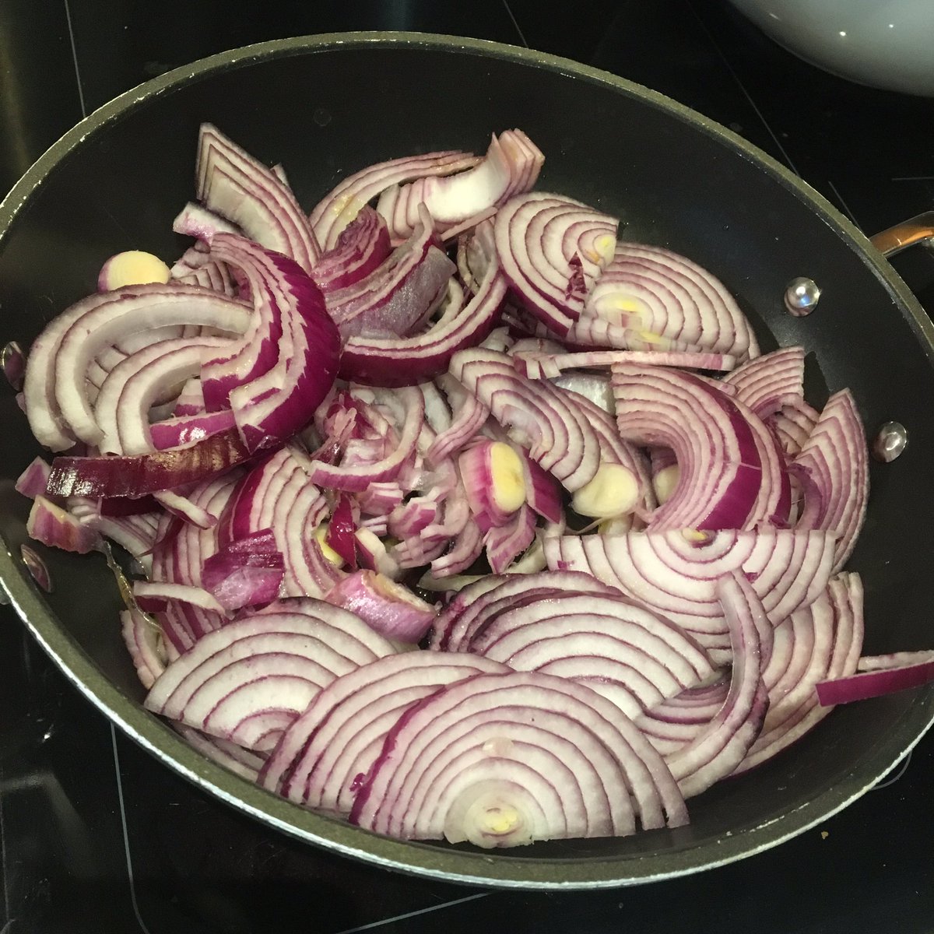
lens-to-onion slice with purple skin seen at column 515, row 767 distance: 31.8cm
